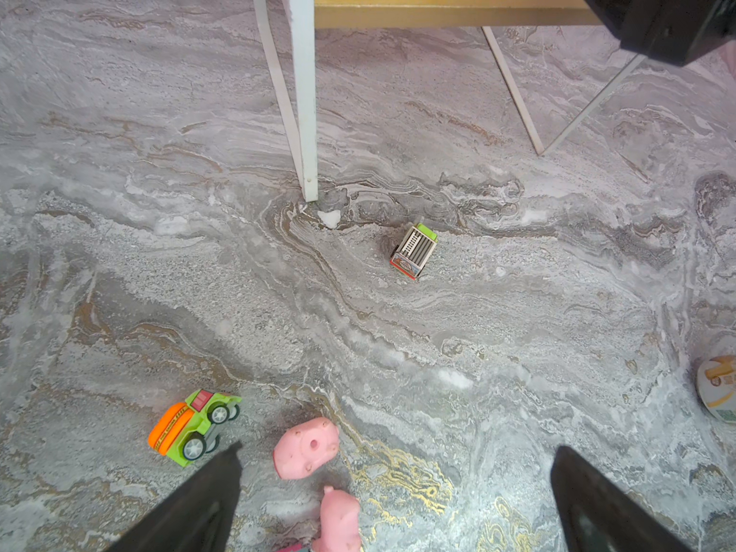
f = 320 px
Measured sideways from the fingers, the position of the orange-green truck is 13 cm left.
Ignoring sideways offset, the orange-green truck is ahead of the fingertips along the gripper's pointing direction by 9 cm.
